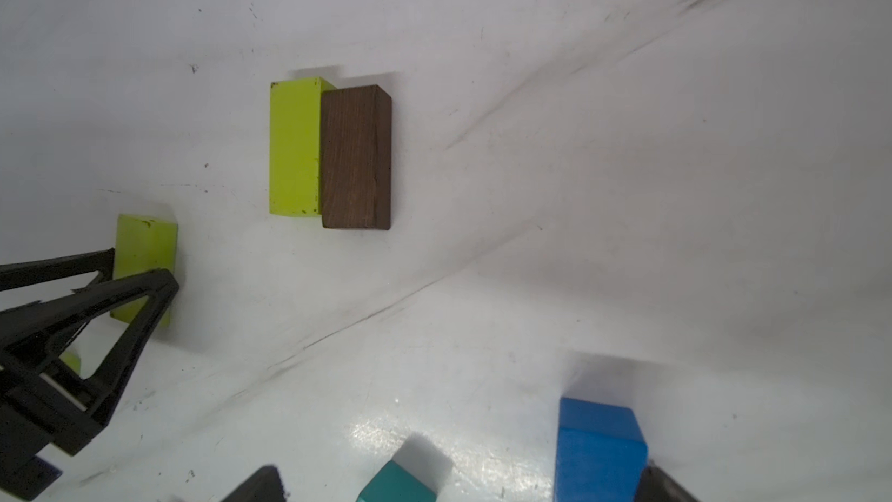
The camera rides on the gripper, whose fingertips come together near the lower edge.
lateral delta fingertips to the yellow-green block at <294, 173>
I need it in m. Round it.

left by 0.08 metres

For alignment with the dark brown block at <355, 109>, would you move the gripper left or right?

left

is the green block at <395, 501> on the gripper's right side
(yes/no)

no

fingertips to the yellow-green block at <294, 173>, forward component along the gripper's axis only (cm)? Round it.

12 centimetres

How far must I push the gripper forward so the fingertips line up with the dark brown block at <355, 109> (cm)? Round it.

12 centimetres

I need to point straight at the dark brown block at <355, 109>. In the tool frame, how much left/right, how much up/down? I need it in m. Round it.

left by 0.04 metres, up by 0.08 metres

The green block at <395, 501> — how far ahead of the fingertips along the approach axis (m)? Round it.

0.04 metres

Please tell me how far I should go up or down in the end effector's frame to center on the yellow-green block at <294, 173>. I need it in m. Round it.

up by 0.05 metres

